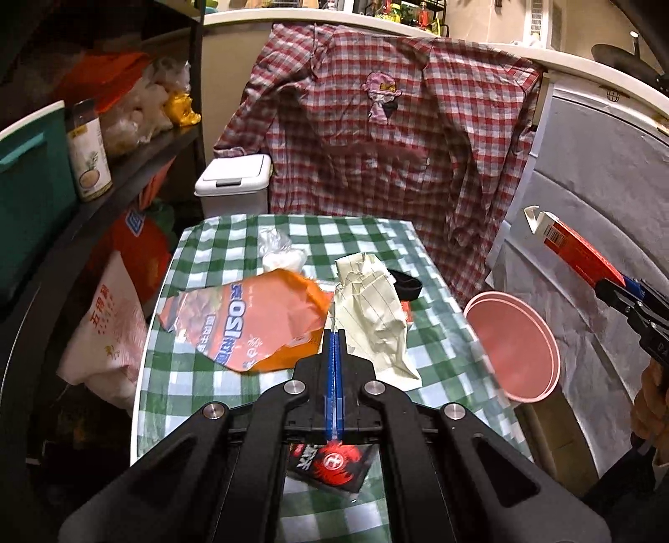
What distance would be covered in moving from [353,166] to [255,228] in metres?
0.403

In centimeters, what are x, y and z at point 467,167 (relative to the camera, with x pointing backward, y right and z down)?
(-53.7, 32.7, -25.8)

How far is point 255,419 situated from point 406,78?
742 millimetres

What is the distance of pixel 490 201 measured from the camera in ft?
1.784

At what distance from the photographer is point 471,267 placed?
68.6cm

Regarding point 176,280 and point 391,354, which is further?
point 176,280

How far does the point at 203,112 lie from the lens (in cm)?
59.8

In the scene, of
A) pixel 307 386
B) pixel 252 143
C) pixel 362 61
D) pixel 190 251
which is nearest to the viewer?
pixel 307 386

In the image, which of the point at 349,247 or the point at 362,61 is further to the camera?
the point at 362,61

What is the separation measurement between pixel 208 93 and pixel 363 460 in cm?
89.9

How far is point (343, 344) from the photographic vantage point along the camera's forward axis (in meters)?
0.106

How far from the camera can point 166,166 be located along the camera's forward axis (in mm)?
475

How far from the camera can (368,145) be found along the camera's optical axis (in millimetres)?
672

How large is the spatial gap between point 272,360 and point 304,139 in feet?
2.231

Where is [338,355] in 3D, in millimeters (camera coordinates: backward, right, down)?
(-100, 1, 34)

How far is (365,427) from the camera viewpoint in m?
0.064

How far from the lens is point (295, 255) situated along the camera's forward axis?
362 mm

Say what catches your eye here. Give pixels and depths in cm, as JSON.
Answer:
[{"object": "orange snack bag", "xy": [247, 322], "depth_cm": 30.0}, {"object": "crumpled paper", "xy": [372, 309], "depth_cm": 13.9}, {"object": "checked table", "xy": [201, 376], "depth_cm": 25.4}]
